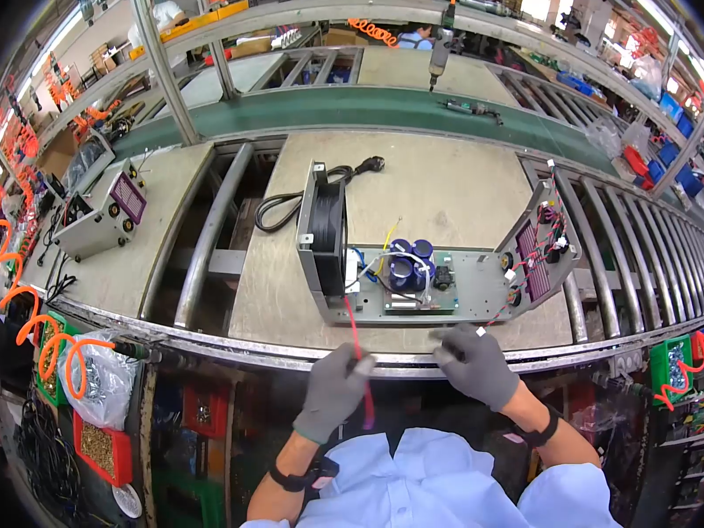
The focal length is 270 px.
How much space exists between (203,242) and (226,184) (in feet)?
0.624

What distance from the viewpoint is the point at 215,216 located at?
62.0cm

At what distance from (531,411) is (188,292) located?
26.55 inches

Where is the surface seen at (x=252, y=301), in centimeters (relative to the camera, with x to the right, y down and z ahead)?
(-19.2, 7.2, 49.2)

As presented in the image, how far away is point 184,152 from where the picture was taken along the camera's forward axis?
0.759 metres

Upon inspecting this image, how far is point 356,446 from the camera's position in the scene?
0.456m

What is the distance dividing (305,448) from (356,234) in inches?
15.85

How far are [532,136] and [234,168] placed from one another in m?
1.016

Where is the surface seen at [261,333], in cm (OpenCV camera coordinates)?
(-16.6, 12.5, 46.1)

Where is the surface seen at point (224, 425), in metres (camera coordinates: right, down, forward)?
(-0.412, 0.506, 0.677)

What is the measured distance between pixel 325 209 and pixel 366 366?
21.8 centimetres

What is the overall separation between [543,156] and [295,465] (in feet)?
3.565

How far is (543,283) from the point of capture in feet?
1.154

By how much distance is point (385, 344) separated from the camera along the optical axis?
0.442 meters

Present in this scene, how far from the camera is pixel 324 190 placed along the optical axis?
333 millimetres

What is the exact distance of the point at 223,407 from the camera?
0.694m

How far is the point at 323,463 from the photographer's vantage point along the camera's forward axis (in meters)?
0.326

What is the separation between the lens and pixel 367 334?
1.497 feet
